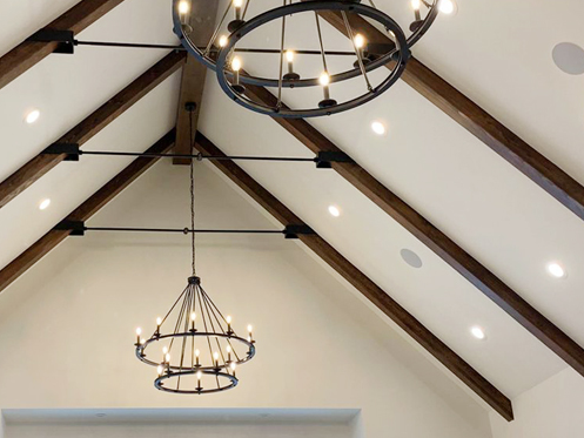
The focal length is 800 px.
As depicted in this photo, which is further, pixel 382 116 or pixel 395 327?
pixel 395 327

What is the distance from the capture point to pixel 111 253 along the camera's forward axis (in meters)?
8.47

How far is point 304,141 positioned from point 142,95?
1.46m

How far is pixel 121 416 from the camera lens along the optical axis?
802 cm

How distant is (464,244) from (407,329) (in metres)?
1.72

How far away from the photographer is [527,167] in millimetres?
5472

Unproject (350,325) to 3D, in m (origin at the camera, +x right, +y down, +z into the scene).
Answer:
(0.61, 1.13, 8.68)

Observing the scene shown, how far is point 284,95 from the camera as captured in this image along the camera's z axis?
23.3 ft

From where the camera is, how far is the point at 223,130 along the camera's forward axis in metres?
8.23

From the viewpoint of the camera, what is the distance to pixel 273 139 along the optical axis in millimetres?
7566

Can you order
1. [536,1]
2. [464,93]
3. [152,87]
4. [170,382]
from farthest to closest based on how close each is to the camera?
1. [170,382]
2. [152,87]
3. [464,93]
4. [536,1]

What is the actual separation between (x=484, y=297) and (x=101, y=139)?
147 inches

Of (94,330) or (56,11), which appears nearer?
(56,11)

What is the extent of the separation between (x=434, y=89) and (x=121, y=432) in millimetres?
4845

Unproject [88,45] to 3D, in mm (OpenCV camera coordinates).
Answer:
(-1444, -1238, 5580)

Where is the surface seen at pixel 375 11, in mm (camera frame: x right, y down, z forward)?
(287, -725, 2832)

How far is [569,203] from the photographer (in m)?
5.47

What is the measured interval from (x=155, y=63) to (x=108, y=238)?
234 centimetres

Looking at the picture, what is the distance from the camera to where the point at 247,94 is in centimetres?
724

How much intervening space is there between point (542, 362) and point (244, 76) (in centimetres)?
509

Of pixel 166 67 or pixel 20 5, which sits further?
pixel 166 67

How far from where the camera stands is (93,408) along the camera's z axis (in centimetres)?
773

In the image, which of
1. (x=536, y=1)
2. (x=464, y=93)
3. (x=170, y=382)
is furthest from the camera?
(x=170, y=382)
